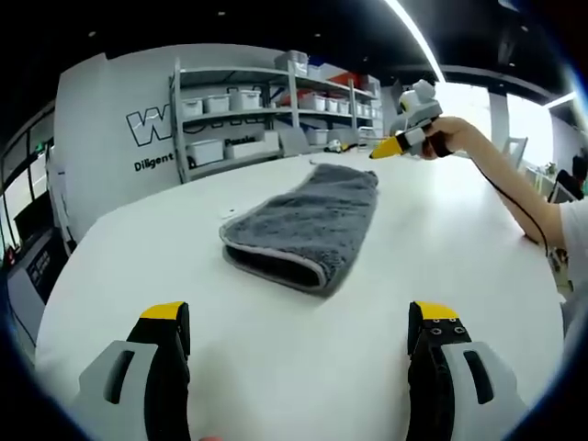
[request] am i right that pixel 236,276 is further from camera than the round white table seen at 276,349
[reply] yes
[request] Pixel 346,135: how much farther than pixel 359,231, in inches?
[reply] 113.9
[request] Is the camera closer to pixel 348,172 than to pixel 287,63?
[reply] yes
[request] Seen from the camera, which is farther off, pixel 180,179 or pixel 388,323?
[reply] pixel 180,179
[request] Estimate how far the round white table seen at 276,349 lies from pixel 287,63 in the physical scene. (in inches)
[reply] 122.9
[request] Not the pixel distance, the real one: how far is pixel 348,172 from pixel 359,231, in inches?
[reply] 9.2
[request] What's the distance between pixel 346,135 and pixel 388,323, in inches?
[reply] 137.3
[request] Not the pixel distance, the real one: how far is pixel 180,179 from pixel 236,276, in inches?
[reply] 97.2
